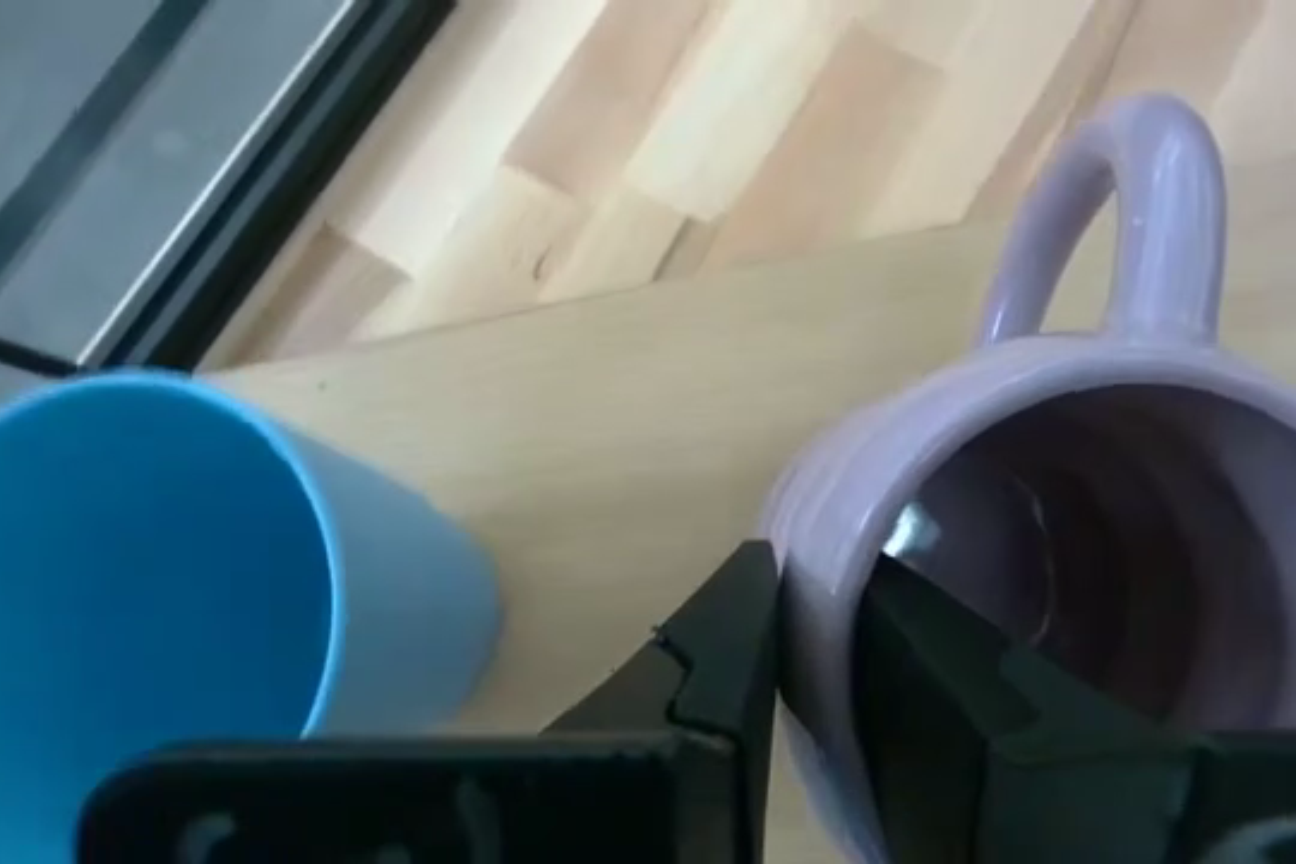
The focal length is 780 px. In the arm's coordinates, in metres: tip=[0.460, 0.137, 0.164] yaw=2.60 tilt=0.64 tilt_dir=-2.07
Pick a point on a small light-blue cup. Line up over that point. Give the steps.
Small light-blue cup: pixel (157, 553)
Spot straight below the gripper: (808, 575)
Offset right in the image ≈ -0.131 m
Offset up in the image ≈ 0.011 m
Image right, in the arm's axes = (cos(yaw), sin(yaw)) = (cos(2.60), sin(2.60)) = (-0.857, 0.516)
Image up, in the arm's axes = (-sin(yaw), cos(yaw)) = (-0.516, -0.857)
Move = offset right * image right + offset up * image up = -0.131 * (-0.857, 0.516) + 0.011 * (-0.516, -0.857) = (0.107, -0.077) m
Target = tip + move = (0.460, 0.137) + (0.107, -0.077) = (0.567, 0.060) m
Length of the move = sqrt(0.107^2 + (-0.077)^2) = 0.132 m
Lined up before moving (within 0.02 m)? 0.132 >= 0.02, so no
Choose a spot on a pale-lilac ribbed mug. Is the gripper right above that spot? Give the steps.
Pale-lilac ribbed mug: pixel (1136, 553)
Spot straight below the gripper: (808, 575)
Offset right in the image ≈ 0.062 m
Offset up in the image ≈ 0.007 m
Image right, in the arm's axes = (cos(yaw), sin(yaw)) = (cos(2.60), sin(2.60)) = (-0.857, 0.516)
Image up, in the arm's axes = (-sin(yaw), cos(yaw)) = (-0.516, -0.857)
Move = offset right * image right + offset up * image up = 0.062 * (-0.857, 0.516) + 0.007 * (-0.516, -0.857) = (-0.057, 0.026) m
Target = tip + move = (0.460, 0.137) + (-0.057, 0.026) = (0.403, 0.163) m
Length of the move = sqrt((-0.057)^2 + 0.026^2) = 0.063 m
Lined up (within 0.02 m)? 0.063 >= 0.02, so no
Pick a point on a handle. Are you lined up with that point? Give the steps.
Handle: pixel (1136, 195)
Spot straight below the gripper: (808, 575)
Offset right in the image ≈ 0.046 m
Offset up in the image ≈ 0.048 m
Image right, in the arm's axes = (cos(yaw), sin(yaw)) = (cos(2.60), sin(2.60)) = (-0.857, 0.516)
Image up, in the arm's axes = (-sin(yaw), cos(yaw)) = (-0.516, -0.857)
Move = offset right * image right + offset up * image up = 0.046 * (-0.857, 0.516) + 0.048 * (-0.516, -0.857) = (-0.064, -0.017) m
Target = tip + move = (0.460, 0.137) + (-0.064, -0.017) = (0.396, 0.120) m
Length of the move = sqrt((-0.064)^2 + (-0.017)^2) = 0.066 m
Lined up (within 0.02 m)? 0.066 >= 0.02, so no
